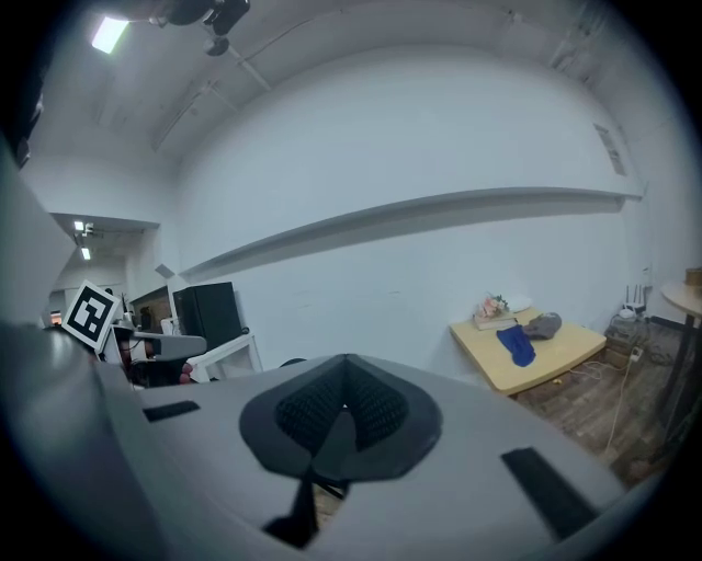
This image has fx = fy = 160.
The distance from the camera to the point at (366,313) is 42.4 inches.
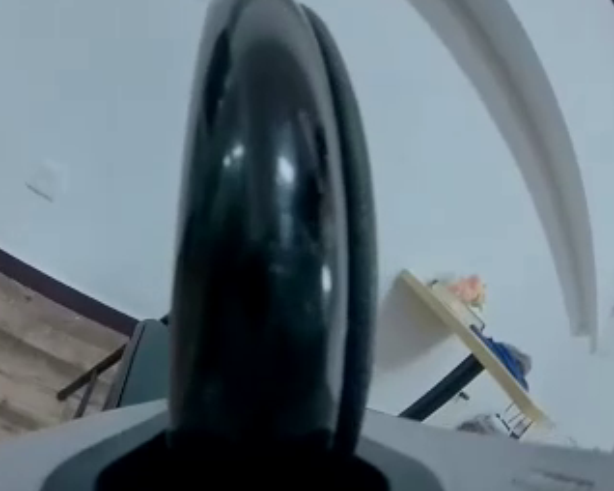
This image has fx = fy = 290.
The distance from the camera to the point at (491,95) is 35.3 inches.
